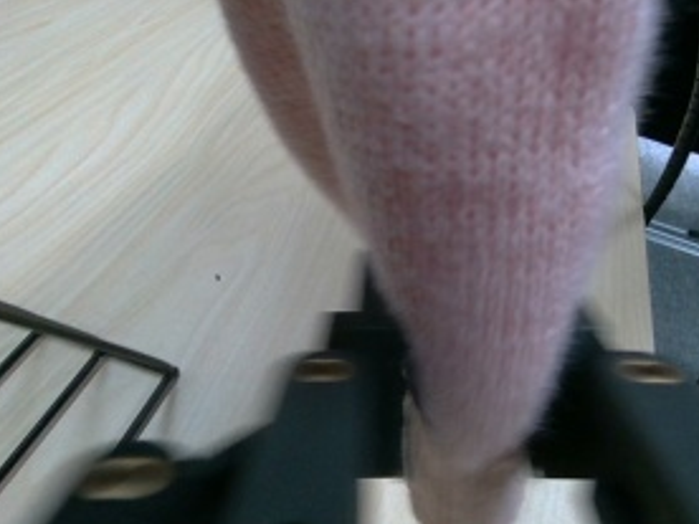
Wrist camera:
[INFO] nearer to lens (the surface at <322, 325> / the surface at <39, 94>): the surface at <322, 325>
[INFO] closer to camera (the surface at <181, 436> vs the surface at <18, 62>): the surface at <181, 436>
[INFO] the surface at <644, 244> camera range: 350 millimeters
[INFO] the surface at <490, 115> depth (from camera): 53 millimeters
